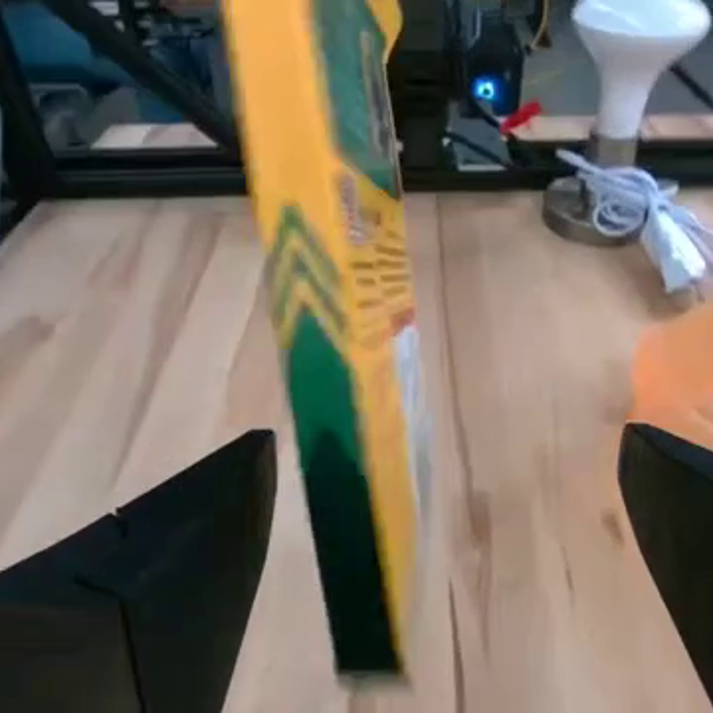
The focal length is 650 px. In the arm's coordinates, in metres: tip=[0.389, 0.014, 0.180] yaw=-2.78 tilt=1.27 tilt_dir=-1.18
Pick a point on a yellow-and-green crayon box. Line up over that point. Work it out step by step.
Yellow-and-green crayon box: pixel (309, 46)
Spot straight below the gripper: below the picture
Error right in the picture ~ -0.015 m
Error up in the picture ~ -0.004 m
Picture right, in the arm's axes = (cos(yaw), sin(yaw)) = (cos(-2.78), sin(-2.78)) = (-0.935, -0.354)
Picture up, in the arm's axes = (-sin(yaw), cos(yaw)) = (0.354, -0.935)
Move = error right * picture right + error up * picture up = -0.015 * (-0.935, -0.354) + (-0.004) * (0.354, -0.935) = (0.013, 0.009) m
Goal = tip + move = (0.389, 0.014) + (0.013, 0.009) = (0.402, 0.023) m
Distance to move = sqrt(0.013**2 + 0.009**2) = 0.016 m
Lined up before the move (within 0.02 m)? 0.016 < 0.02, so yes
